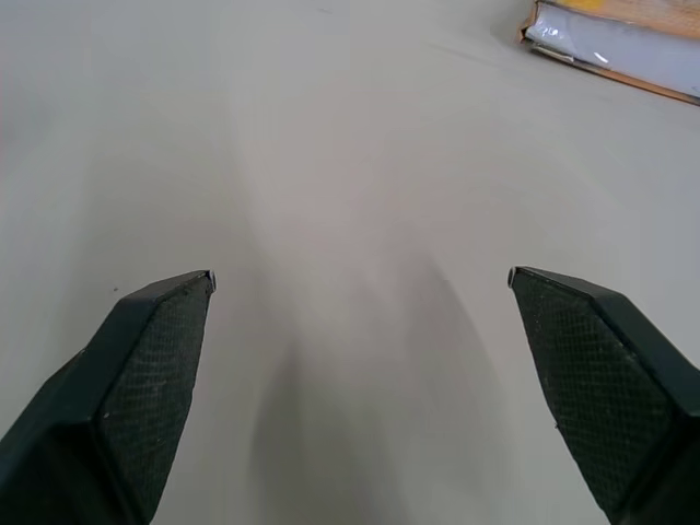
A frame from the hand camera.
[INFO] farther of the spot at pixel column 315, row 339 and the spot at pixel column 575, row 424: the spot at pixel column 315, row 339
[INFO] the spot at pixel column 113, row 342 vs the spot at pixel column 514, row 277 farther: the spot at pixel column 514, row 277
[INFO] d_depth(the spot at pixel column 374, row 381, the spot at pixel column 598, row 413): 50 millimetres
